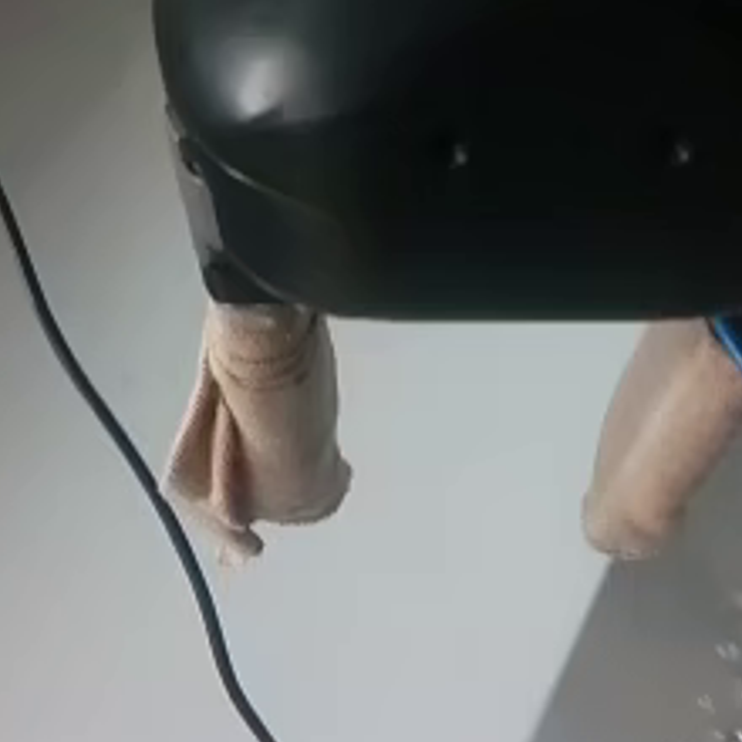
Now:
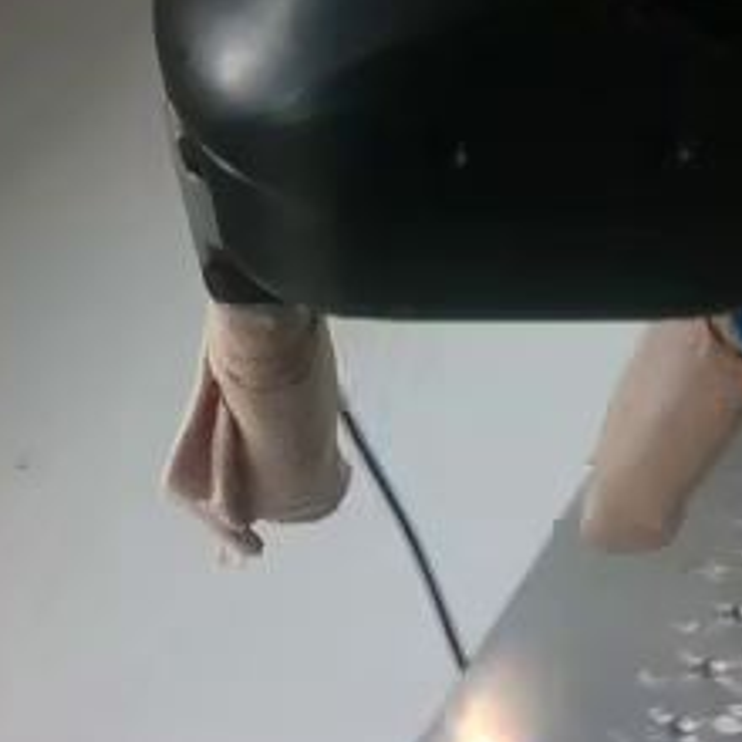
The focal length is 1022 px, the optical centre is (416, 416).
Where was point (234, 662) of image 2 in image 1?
out of view
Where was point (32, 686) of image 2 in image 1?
out of view
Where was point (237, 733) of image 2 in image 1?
out of view
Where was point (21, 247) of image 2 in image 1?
out of view
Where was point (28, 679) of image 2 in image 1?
out of view
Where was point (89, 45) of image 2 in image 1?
out of view
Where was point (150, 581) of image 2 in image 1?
out of view
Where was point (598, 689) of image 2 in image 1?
out of view
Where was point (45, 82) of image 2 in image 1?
out of view
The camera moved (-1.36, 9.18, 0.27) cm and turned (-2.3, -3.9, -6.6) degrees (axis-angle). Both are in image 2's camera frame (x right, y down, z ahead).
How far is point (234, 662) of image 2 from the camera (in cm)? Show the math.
Match in image 1: out of view, so can't triangulate
Depth by eye ≈ 111.0 cm
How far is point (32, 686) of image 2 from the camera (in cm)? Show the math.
Match in image 1: out of view, so can't triangulate
Depth by eye ≈ 113.5 cm
